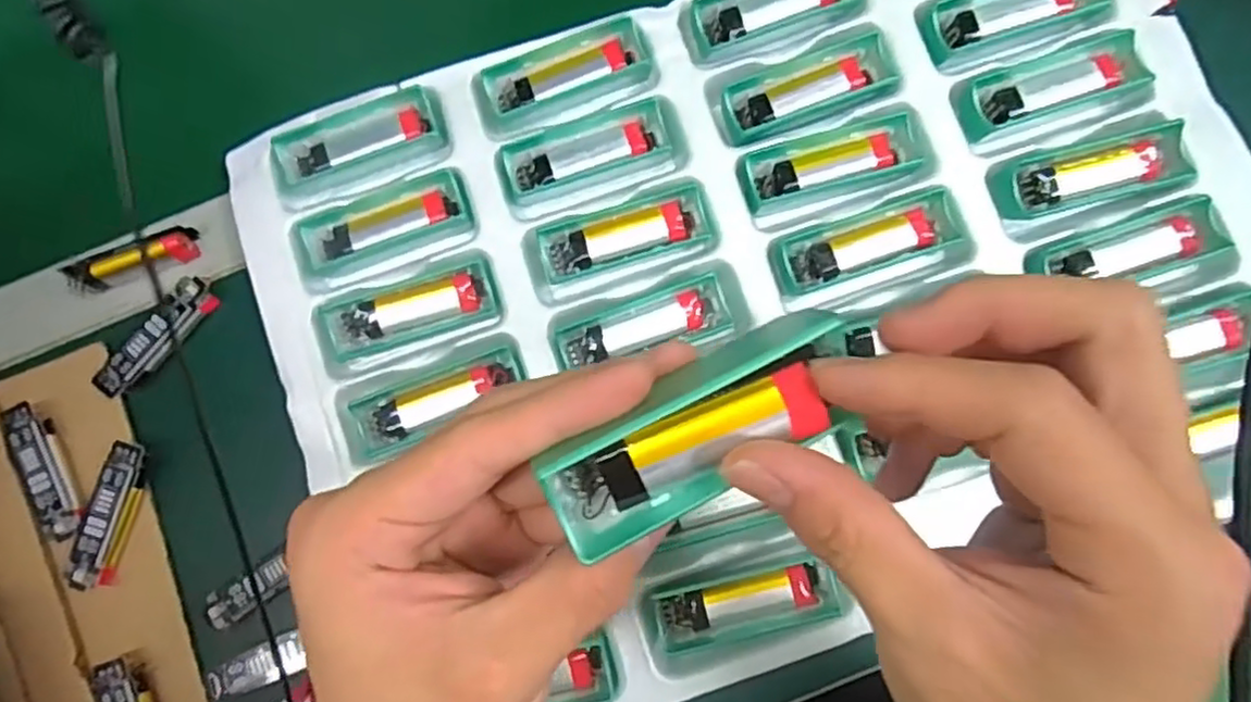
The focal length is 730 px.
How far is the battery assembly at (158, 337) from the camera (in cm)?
37.1
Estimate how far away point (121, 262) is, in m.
0.366
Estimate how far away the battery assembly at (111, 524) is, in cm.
35.7
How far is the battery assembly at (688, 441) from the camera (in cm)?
17.1
